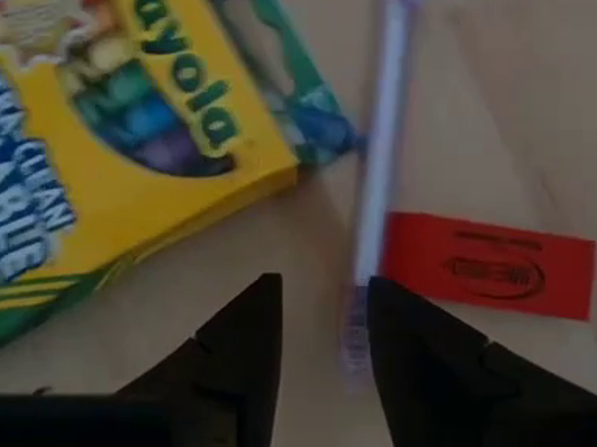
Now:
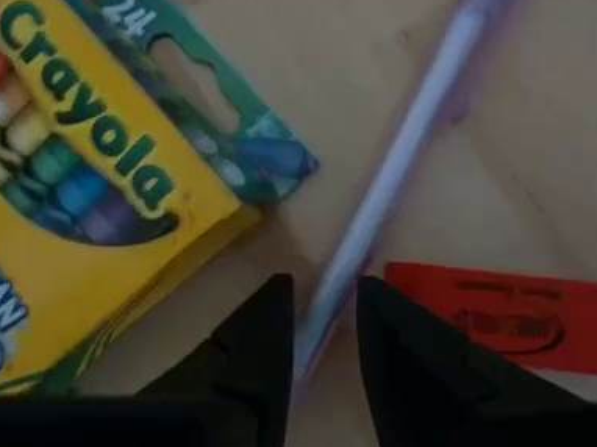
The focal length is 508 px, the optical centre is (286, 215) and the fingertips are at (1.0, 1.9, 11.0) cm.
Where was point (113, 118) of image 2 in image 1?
[194, 57]
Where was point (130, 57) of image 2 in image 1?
[217, 4]
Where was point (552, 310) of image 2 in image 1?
[533, 259]
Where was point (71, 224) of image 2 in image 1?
[133, 146]
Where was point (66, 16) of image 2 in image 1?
out of view
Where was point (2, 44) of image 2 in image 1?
out of view
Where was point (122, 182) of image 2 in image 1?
[190, 117]
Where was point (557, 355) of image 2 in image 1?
[537, 302]
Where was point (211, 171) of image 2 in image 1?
[276, 125]
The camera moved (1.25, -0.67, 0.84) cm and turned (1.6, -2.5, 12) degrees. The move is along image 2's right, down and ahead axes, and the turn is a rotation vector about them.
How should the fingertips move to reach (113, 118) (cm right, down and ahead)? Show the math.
Same point in image 1: (194, 57)
Lens distortion: small
Corrected for the turn = (194, 57) rotated by (-1.6, 2.5, -12) degrees = (188, 93)
Parallax in x = 188 - 113 = 75 px
Pixels from centre = 188 - 286 = -98 px
Depth = (focal length * move right - pixels from centre * move ahead) / parallax = (508 * 1.25 - (-98) * 0.84) / 75 = (635 - (-82.32)) / 75 = 717.32 / 75 = 9.6 cm
Right of the camera = (x - centre x) * depth / focal length = (113 - 286) * 9.6 / 508 = -3.3 cm
Down from the camera = (y - centre y) * depth / focal length = (118 - 215) * 9.6 / 508 = -1.8 cm
Offset = (right, down, depth) - fingertips = (-3.3, -1.8, 9.6) - (1.0, 1.9, 11.0) = (-4.3, -3.7, -1.4) cm
If I closed now, would that point be between the fingertips? no
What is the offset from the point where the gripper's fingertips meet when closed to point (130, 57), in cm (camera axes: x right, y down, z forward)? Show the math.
Same point in image 1: (217, 4)
Lens distortion: small
Corrected for the turn = (217, 4) rotated by (-1.6, 2.5, -12) degrees = (200, 38)
Parallax in x = 200 - 130 = 70 px
Pixels from centre = 200 - 286 = -86 px
Depth = (focal length * move right - pixels from centre * move ahead) / parallax = (508 * 1.25 - (-86) * 0.84) / 70 = (635 - (-72.24)) / 70 = 707.24 / 70 = 10.1 cm
Right of the camera = (x - centre x) * depth / focal length = (130 - 286) * 10.1 / 508 = -3.1 cm
Down from the camera = (y - centre y) * depth / focal length = (57 - 215) * 10.1 / 508 = -3.1 cm
Offset = (right, down, depth) - fingertips = (-3.1, -3.1, 10.1) - (1.0, 1.9, 11.0) = (-4.1, -5.0, -0.9) cm
If I closed now, would that point be between the fingertips? no
